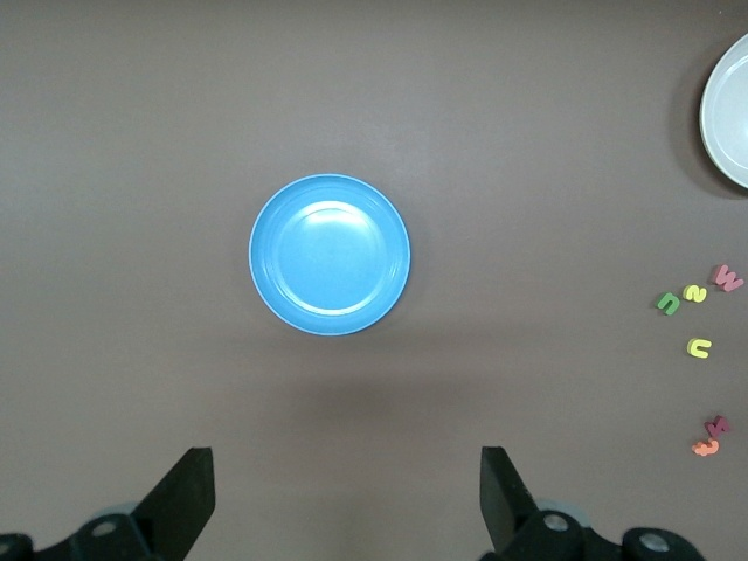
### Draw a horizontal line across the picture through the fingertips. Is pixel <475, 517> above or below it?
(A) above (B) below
B

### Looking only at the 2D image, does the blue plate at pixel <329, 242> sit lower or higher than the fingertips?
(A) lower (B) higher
B

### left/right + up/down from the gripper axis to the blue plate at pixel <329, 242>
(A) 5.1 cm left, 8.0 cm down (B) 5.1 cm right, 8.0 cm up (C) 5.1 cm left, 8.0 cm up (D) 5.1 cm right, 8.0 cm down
C

